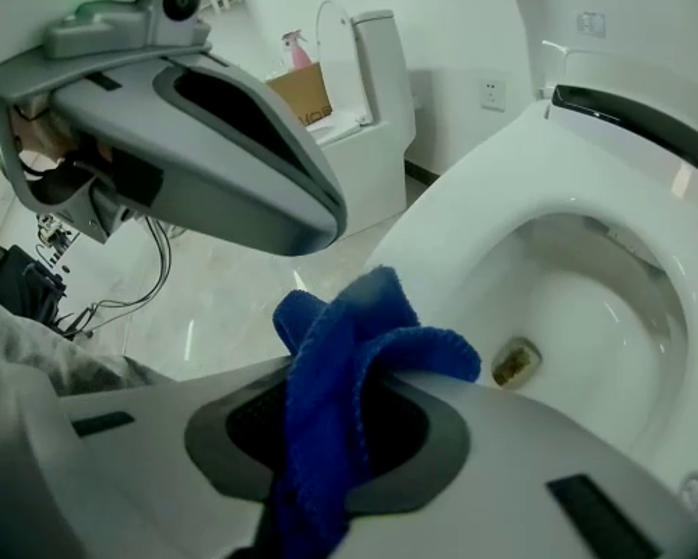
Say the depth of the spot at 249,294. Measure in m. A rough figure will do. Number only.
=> 0.85
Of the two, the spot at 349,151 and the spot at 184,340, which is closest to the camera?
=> spot at 349,151
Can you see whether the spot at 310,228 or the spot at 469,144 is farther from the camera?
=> spot at 469,144
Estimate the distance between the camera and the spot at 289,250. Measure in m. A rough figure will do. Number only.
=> 0.07
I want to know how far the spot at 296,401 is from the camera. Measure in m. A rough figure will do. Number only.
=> 0.08
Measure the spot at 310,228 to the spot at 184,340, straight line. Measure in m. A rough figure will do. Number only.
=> 1.07
